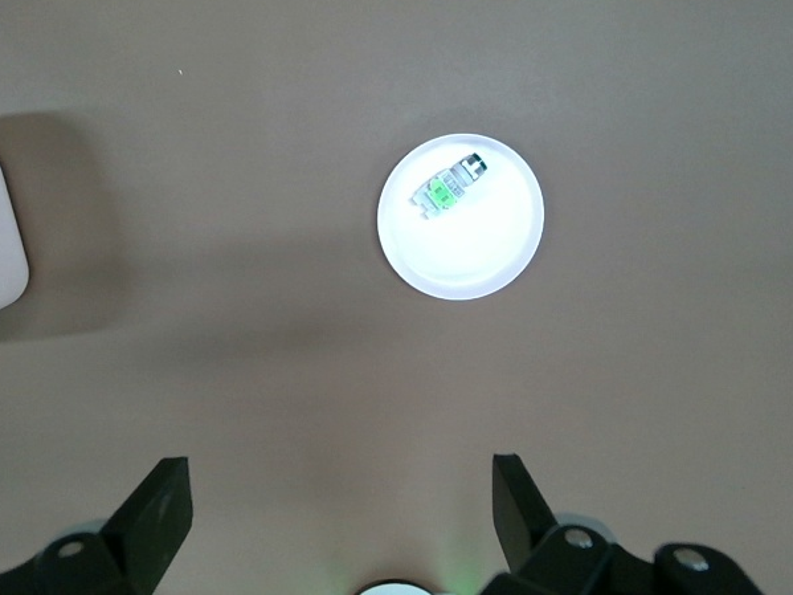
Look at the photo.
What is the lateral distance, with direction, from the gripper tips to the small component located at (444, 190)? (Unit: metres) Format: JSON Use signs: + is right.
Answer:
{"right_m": 0.088}
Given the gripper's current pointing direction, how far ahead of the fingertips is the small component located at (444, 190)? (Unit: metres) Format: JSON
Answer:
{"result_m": 0.398}
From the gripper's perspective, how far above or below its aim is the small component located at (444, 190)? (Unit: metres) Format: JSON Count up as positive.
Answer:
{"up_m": 0.109}
